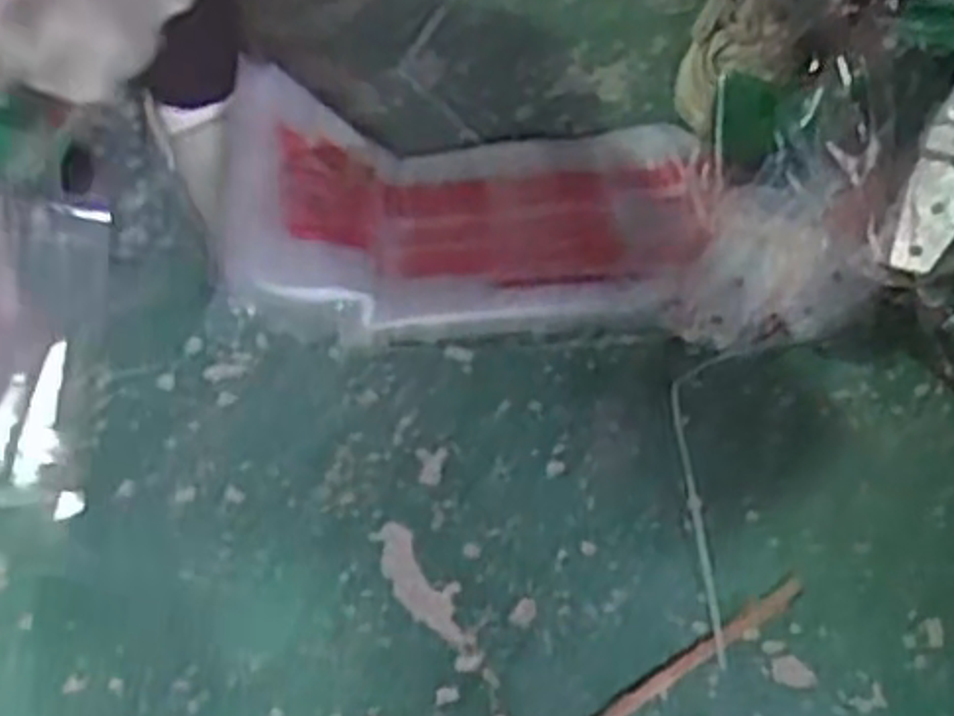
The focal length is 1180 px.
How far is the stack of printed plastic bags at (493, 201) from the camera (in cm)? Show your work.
Endpoints: (222, 185), (697, 255)
True span ~ 35.4 cm
Span in the image = sqrt((697 - 222)**2 + (255 - 185)**2) = 480 px
Distance = focal length * true span / span in the image = 1180 * 35.4 / 480 = 87.0 cm
